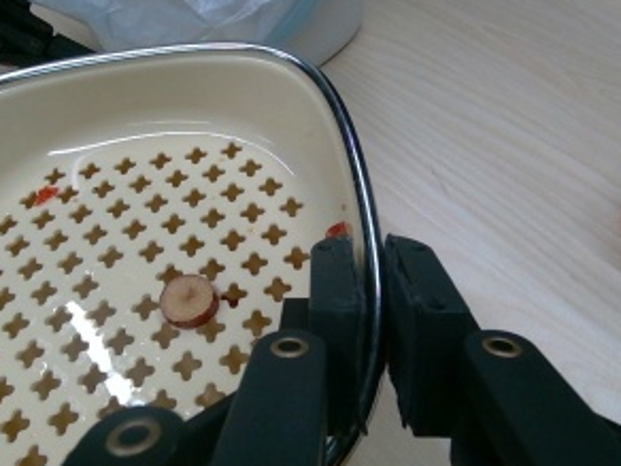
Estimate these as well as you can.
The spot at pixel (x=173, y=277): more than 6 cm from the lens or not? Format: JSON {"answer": true}
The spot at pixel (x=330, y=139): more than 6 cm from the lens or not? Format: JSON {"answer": true}
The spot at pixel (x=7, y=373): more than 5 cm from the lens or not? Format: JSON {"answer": true}
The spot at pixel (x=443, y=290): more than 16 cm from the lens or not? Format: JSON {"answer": false}
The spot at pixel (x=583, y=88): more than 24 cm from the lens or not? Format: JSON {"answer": true}
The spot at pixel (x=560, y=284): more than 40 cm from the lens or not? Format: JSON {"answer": false}
